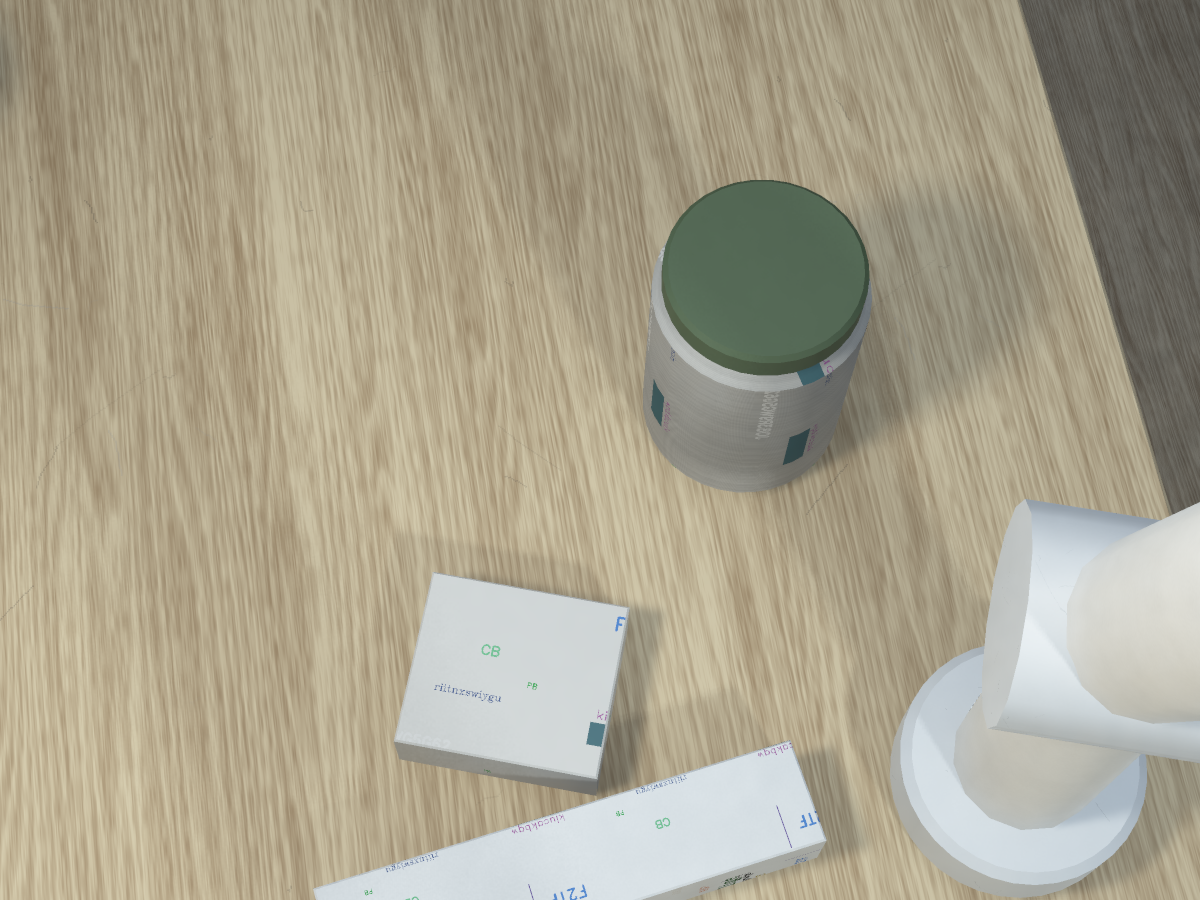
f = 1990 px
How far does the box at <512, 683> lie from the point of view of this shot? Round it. 31 inches
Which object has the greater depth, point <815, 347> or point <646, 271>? Point <646, 271>
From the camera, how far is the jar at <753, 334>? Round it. 29 inches
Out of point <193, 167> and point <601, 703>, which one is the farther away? Point <193, 167>
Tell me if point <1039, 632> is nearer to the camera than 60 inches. Yes
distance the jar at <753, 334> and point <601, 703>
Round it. 6 inches
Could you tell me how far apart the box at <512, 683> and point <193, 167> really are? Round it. 12 inches
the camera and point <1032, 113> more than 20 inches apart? Yes
